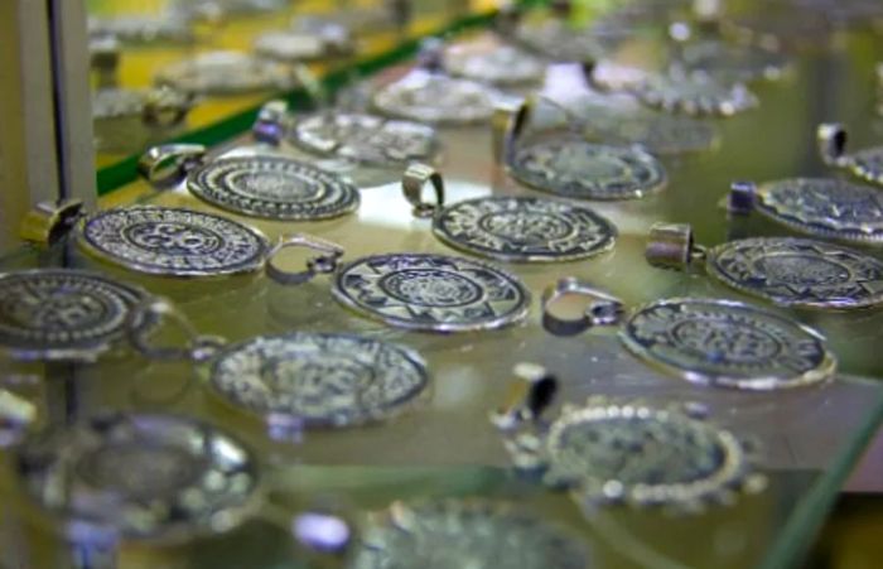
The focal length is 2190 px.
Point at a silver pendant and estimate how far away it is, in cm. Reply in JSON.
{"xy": [635, 457], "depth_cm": 26.0}
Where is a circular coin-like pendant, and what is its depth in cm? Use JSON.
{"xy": [143, 477], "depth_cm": 24.4}
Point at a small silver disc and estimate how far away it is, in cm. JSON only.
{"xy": [318, 377], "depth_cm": 27.2}
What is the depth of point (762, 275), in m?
0.324
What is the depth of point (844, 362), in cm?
29.6
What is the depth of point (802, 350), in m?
0.295
